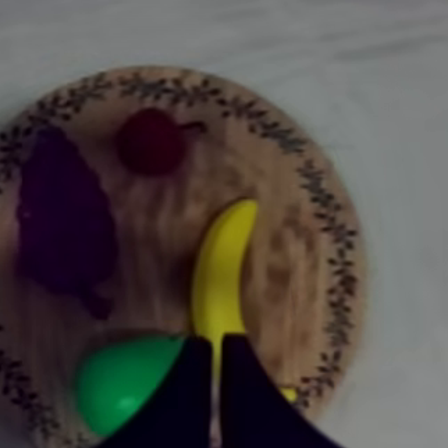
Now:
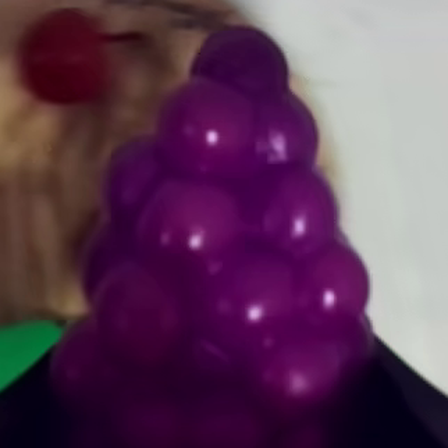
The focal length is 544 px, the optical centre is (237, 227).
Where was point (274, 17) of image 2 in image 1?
[292, 101]
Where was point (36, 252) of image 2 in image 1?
[143, 285]
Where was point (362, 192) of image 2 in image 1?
[373, 221]
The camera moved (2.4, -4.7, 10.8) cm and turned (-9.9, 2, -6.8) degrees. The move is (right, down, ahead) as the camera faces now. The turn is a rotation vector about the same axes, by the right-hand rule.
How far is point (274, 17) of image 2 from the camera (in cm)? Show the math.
Match in image 1: (292, 101)
Lens distortion: too large to triangulate
Estimated depth ≈ 30.3 cm
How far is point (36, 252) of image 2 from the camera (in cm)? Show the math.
Match in image 1: (143, 285)
Lens distortion: too large to triangulate
Estimated depth ≈ 26.9 cm
